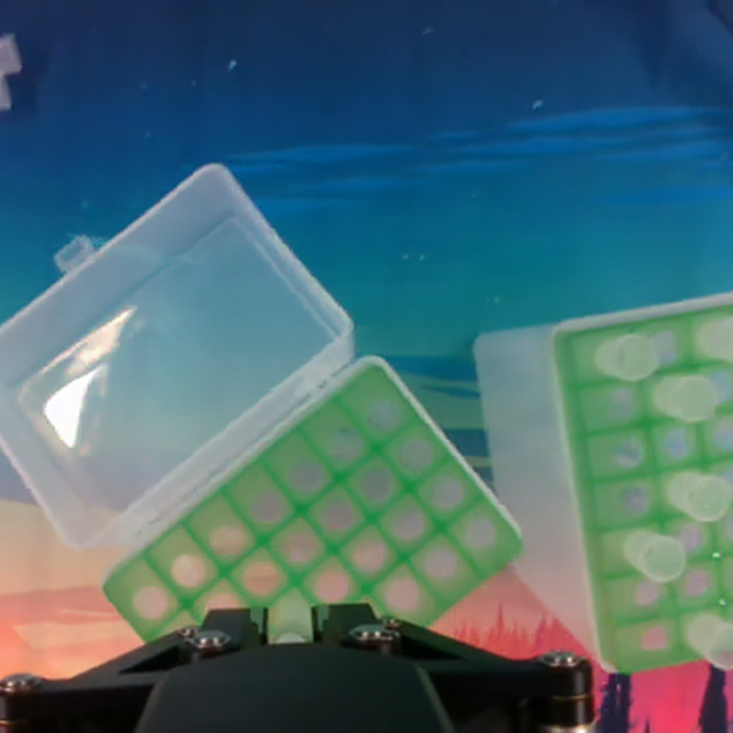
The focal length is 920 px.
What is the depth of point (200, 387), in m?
0.44
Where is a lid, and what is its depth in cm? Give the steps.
Location: (184, 336)
Edge pixels: (19, 472), (287, 249)
Apparent span = √((287 − 19)² + (472 − 249)²) = 349 px
Real span ≈ 16.6 cm
Depth = focal length × real span ÷ apparent span = 920 × 16.6 ÷ 349 = 43.8 cm
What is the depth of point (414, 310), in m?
0.45
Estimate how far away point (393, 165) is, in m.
0.44
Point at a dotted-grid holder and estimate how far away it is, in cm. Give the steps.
Location: (638, 446)
Edge pixels: (675, 316), (721, 620)
Apparent span = √((721 − 675)² + (620 − 316)²) = 307 px
Real span ≈ 10.7 cm
Depth = focal length × real span ÷ apparent span = 920 × 10.7 ÷ 307 = 32.1 cm
